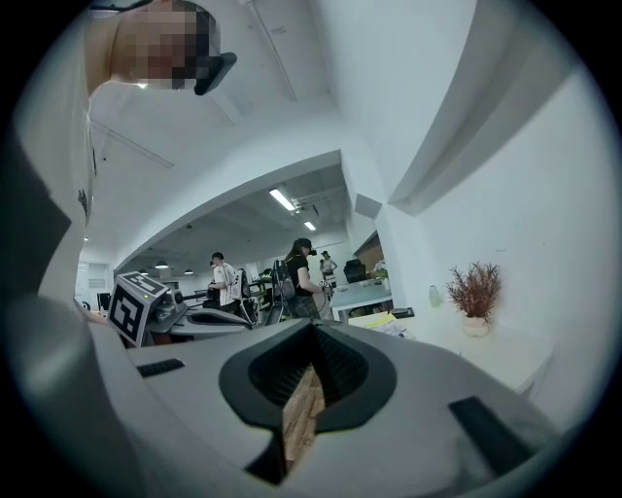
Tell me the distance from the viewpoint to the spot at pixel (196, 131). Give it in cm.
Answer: around 175.2 cm
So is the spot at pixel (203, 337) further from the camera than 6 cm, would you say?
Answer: yep
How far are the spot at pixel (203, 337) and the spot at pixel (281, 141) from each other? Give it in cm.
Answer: around 172.9 cm
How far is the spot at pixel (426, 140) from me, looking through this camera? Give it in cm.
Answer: around 36.7 cm
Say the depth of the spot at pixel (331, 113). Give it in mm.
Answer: around 1252 mm
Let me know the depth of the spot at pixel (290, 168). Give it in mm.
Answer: around 1338 mm
